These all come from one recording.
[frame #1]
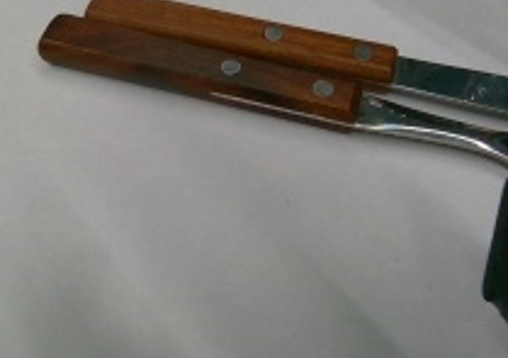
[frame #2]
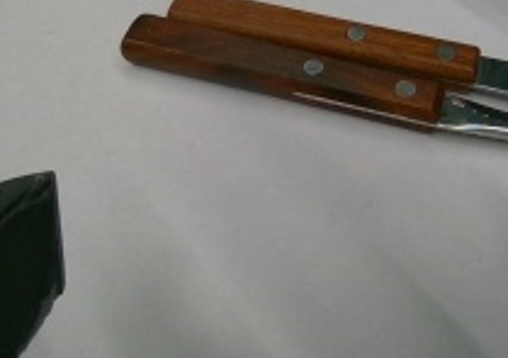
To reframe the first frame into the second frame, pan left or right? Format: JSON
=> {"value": "left"}
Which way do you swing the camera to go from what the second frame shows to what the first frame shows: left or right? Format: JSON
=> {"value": "right"}
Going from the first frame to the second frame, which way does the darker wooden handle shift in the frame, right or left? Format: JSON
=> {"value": "right"}
